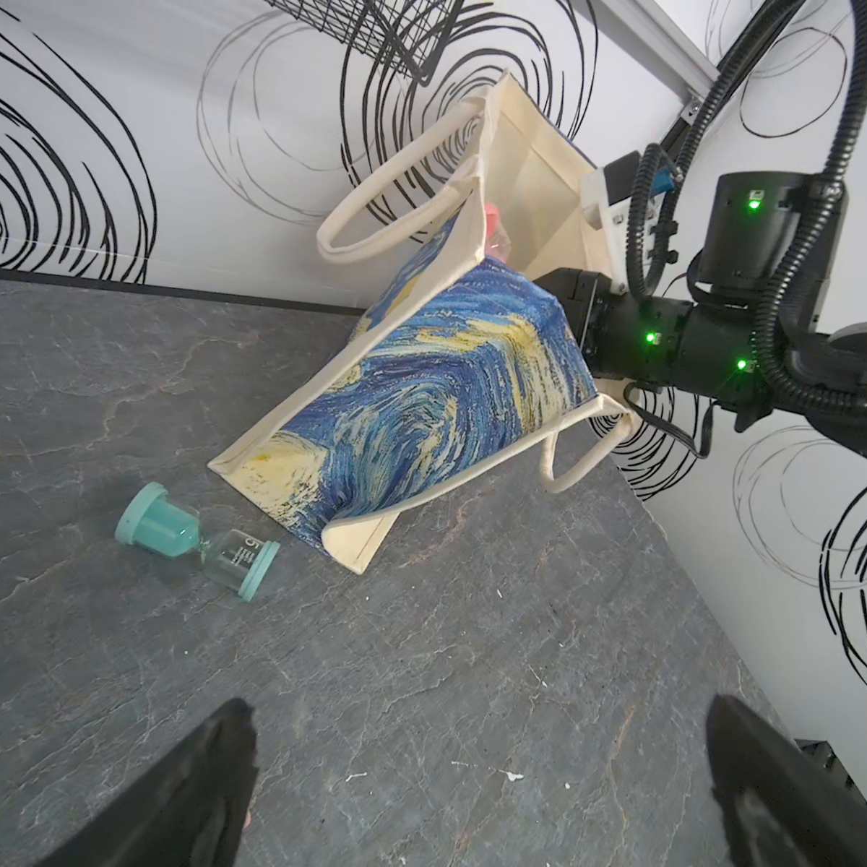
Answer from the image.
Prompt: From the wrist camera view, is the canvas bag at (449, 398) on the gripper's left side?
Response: Yes.

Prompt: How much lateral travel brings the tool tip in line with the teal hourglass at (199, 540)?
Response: Left by 21.5 centimetres.

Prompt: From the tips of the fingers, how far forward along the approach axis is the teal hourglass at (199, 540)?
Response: 23.7 centimetres.

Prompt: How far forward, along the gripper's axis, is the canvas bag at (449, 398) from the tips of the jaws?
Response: 26.4 centimetres.

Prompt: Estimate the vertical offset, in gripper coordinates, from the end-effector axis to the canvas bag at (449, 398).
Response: Down by 4.7 centimetres.

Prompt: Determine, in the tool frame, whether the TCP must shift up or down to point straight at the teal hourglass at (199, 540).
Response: Down.

